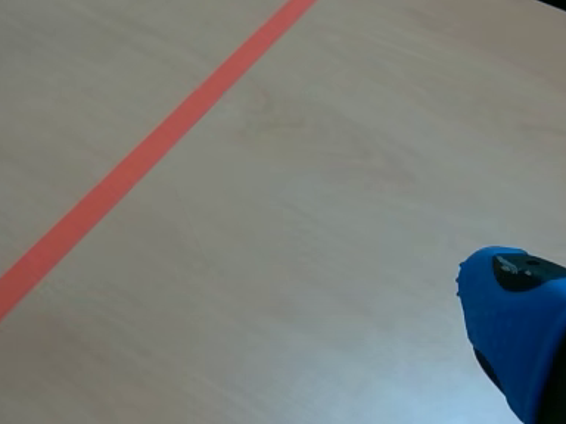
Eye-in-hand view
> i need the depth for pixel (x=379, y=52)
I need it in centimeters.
Around 50.6 centimetres.
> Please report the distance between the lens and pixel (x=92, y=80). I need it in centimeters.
About 44.2 centimetres from the camera.
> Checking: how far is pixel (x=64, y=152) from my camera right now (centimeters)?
Approximately 39.6 centimetres.
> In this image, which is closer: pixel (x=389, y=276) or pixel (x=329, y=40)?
Pixel (x=389, y=276) is the nearer one.
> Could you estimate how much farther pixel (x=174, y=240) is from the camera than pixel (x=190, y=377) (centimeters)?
Pixel (x=174, y=240) is 5.3 centimetres farther back.
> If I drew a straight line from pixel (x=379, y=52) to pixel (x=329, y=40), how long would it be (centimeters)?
That's roughly 4.4 centimetres.
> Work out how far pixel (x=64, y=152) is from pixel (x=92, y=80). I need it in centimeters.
Around 7.5 centimetres.
